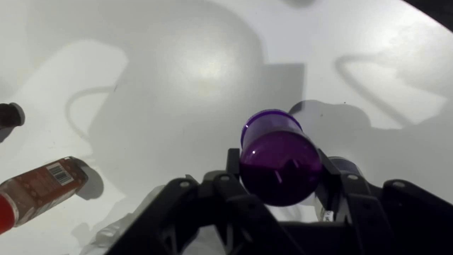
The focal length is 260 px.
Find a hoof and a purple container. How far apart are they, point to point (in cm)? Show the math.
Hoof: at (10, 115), depth ≈ 34.3 cm
Purple container: at (279, 170), depth ≈ 13.6 cm
Offset across the image ≈ 31.6 cm
Depth offset = 34.3 - 13.6 = 20.7 cm
Distance = √(offset across the image² + depth offset²) = √(31.6² + 20.7²) = 37.8 cm
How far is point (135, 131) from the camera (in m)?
0.31
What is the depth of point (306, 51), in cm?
24.2
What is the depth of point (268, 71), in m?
0.25
